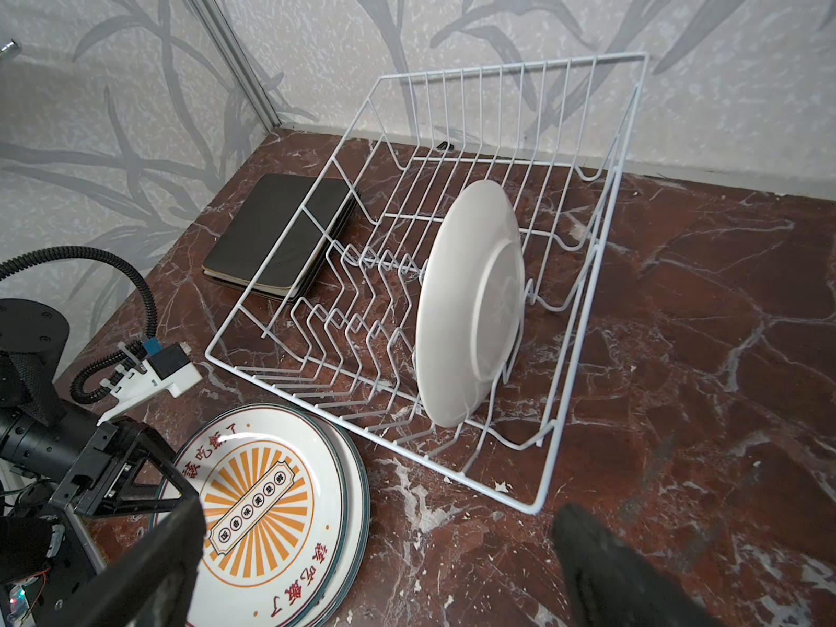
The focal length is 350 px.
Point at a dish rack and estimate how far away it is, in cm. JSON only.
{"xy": [527, 125], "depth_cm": 51.5}
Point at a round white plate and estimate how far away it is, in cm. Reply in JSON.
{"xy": [475, 273], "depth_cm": 25.5}
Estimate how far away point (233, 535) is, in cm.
37.2
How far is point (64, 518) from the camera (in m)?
0.462
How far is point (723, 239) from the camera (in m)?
0.370
